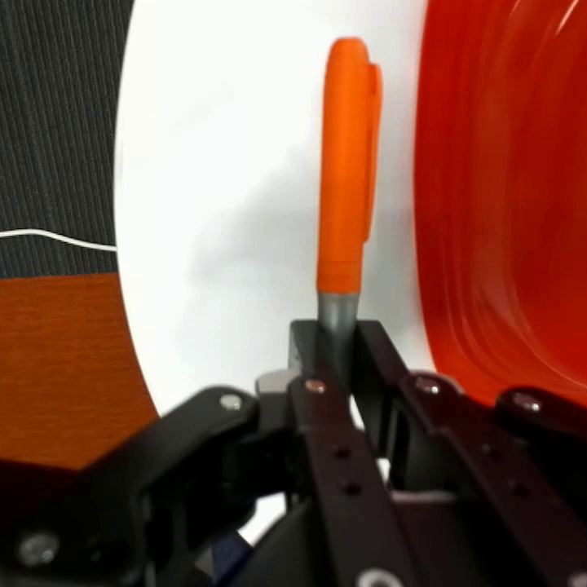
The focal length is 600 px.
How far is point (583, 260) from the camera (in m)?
0.236
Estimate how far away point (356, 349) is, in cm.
16.1
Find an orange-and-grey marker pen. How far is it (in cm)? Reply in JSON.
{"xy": [353, 74], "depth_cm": 14.4}
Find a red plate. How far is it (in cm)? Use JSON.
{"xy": [581, 107], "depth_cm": 20.9}
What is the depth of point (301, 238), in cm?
24.4
